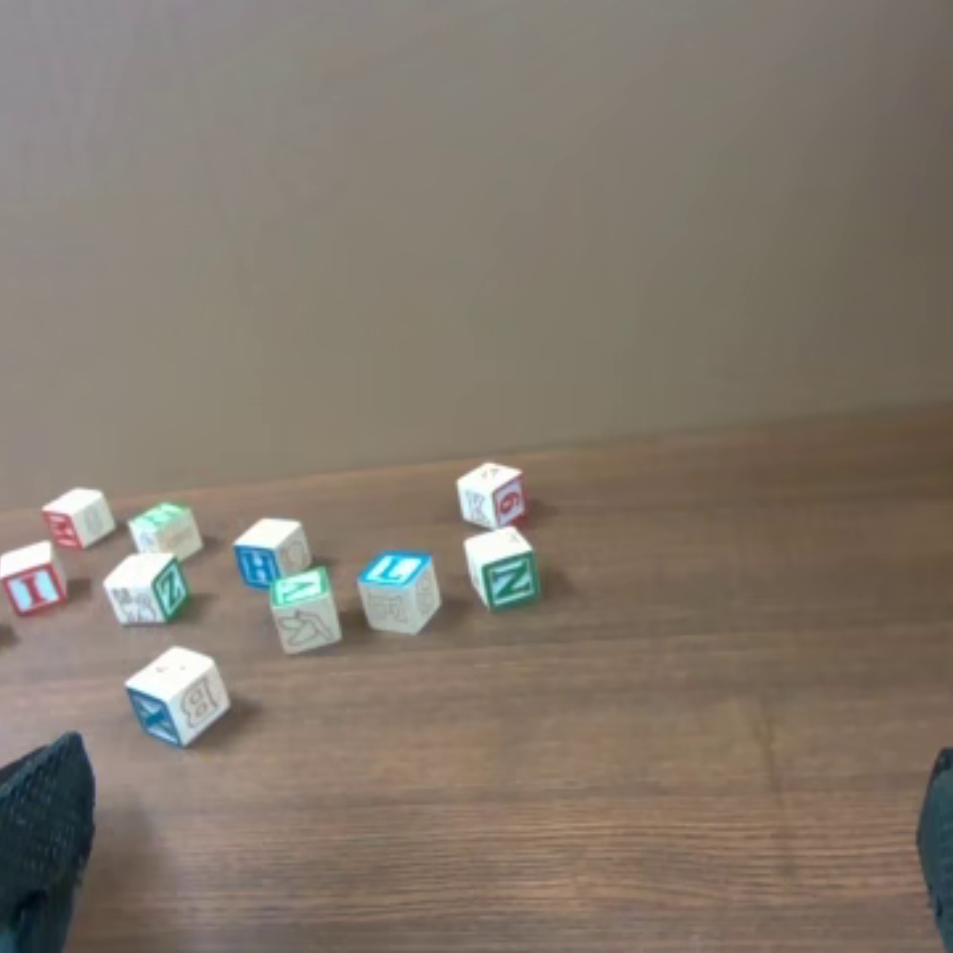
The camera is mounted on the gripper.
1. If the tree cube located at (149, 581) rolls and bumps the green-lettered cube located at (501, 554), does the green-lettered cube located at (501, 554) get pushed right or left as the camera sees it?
right
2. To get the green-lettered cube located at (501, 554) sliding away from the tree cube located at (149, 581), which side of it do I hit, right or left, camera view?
left
